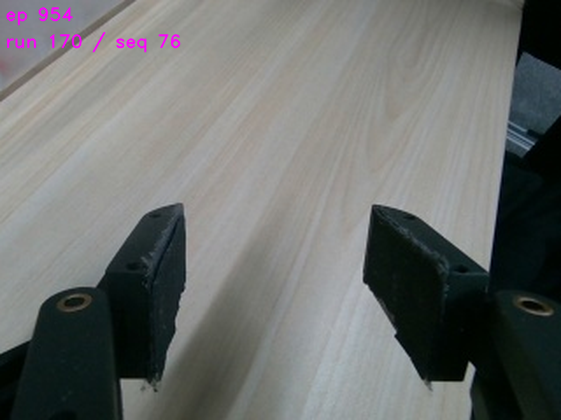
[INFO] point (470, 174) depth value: 22 cm
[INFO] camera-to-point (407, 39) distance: 26 cm
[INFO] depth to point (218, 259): 15 cm
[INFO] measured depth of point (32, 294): 12 cm
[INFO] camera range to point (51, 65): 17 cm
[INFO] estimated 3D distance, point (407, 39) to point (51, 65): 22 cm
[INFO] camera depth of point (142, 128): 17 cm
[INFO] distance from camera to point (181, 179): 16 cm
